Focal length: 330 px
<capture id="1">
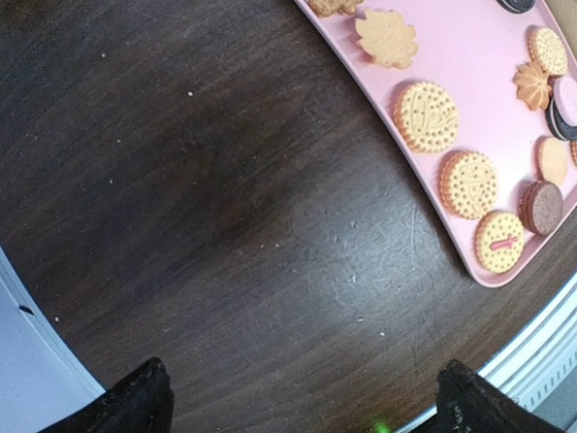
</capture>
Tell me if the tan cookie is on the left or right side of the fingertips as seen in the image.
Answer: right
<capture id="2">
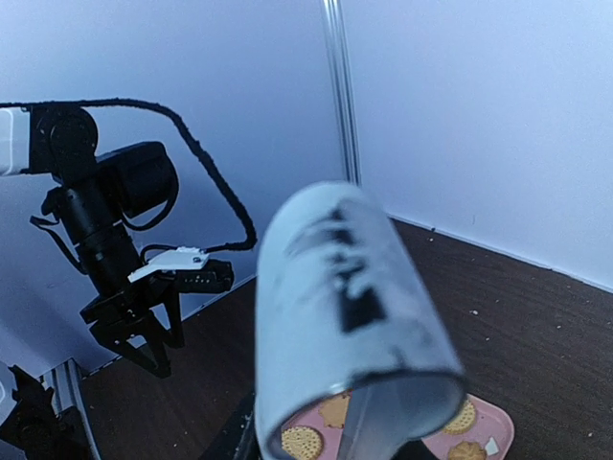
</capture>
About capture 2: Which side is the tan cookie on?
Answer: right
